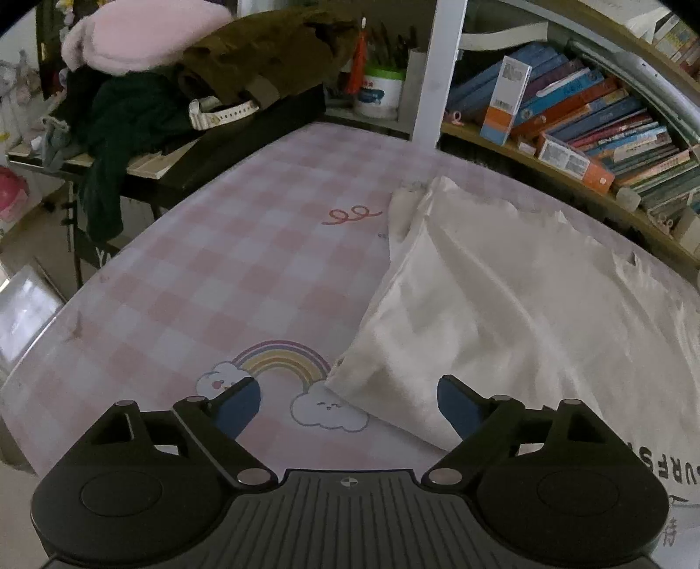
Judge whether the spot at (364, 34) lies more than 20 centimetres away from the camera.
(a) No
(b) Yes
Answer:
b
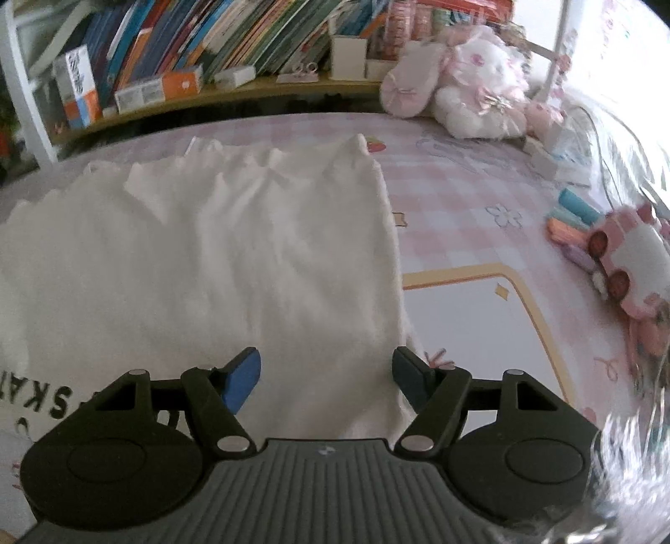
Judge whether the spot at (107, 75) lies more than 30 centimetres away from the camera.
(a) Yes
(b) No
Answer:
a
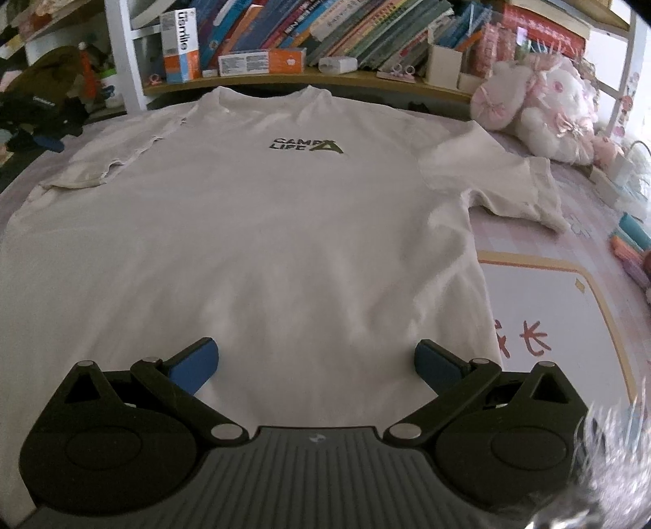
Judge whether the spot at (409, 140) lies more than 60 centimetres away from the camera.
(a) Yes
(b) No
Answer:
b
